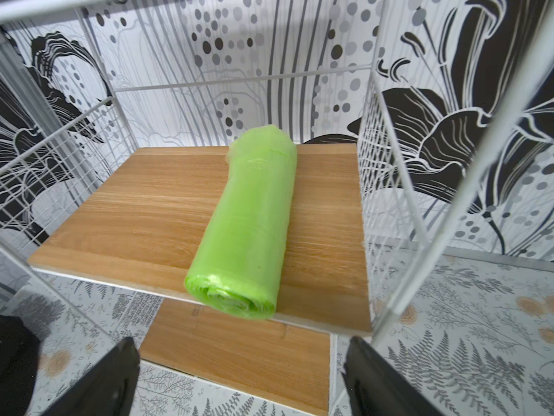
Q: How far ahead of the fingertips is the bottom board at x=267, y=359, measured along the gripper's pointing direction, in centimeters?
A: Roughly 16.2 cm.
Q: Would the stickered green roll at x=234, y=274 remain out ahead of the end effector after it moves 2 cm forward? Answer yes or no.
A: yes
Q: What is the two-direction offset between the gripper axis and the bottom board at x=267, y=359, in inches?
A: Move the gripper 1.4 in right and 9.7 in down.
